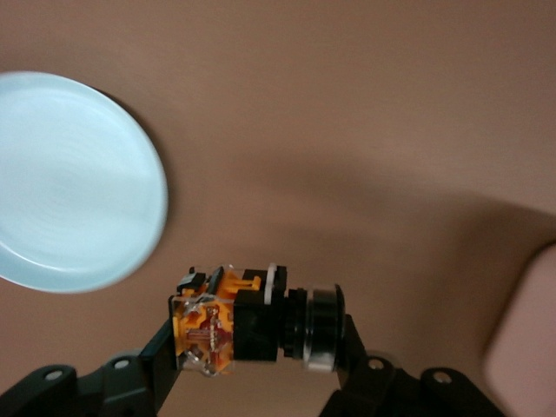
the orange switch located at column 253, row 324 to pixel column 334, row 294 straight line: 35 millimeters
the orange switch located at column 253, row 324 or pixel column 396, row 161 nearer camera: the orange switch located at column 253, row 324
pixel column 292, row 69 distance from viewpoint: 289 millimeters
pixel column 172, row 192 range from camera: 305 millimeters
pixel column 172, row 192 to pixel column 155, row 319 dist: 132 millimeters
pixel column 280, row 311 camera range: 130 millimeters
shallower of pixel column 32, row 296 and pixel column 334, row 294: pixel column 334, row 294
